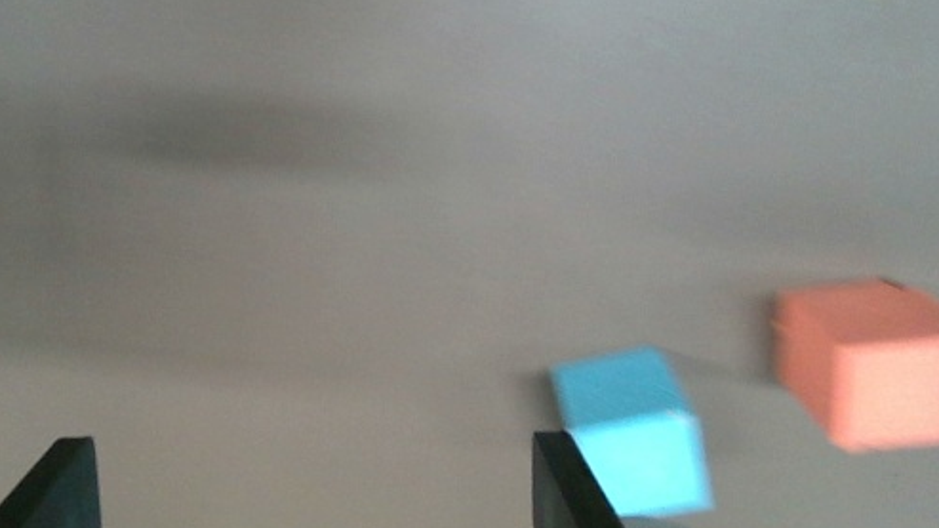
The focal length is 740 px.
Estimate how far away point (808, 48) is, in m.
0.351
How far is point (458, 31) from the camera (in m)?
0.358
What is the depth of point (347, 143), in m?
0.381
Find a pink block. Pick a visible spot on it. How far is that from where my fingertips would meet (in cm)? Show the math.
Where the fingertips would meet: pixel (318, 443), depth ≈ 16.4 cm
Pink block: pixel (871, 353), depth ≈ 33.7 cm
Ahead = object depth − fingertip depth = 33.7 − 16.4 = 17.3 cm
Right of the fingertips ≈ 24.4 cm
Down from the fingertips ≈ 2.3 cm
Straight-line distance = √(ahead² + right² + down²) = √(17.3² + 24.4² + 2.3²) = 30.0 cm
